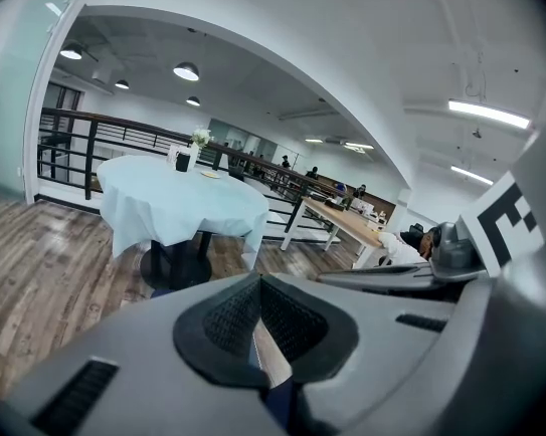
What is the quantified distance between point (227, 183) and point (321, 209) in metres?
1.032

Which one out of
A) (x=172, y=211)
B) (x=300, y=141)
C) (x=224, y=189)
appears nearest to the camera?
(x=172, y=211)

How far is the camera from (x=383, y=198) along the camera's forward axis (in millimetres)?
5257

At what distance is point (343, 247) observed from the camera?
304.5 cm

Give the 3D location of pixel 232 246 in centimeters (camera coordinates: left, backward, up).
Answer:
(44.3, -164.5, -32.5)

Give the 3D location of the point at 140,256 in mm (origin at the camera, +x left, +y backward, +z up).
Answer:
(1034, -939, -335)

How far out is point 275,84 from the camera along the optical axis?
10.960ft

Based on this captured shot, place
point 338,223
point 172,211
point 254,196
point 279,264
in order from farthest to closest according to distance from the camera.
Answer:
point 279,264
point 338,223
point 254,196
point 172,211

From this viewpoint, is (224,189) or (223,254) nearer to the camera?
(224,189)

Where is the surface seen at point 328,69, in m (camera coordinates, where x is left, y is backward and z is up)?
(-0.775, -1.397, 1.897)

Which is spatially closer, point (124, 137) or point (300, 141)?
point (124, 137)

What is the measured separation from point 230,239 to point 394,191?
6.233 m

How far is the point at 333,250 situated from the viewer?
2685mm

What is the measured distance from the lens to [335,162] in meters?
6.026

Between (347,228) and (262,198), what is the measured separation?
821 mm

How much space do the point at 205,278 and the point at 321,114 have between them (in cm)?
532.3

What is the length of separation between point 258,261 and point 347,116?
2461 millimetres

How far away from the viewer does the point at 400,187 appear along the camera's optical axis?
4.842 meters

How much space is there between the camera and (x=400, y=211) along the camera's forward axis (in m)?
4.877

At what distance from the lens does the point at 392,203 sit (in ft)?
16.709

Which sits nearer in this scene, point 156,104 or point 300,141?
point 156,104

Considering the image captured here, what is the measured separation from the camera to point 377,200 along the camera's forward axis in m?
5.516

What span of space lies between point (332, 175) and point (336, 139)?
153.3 cm
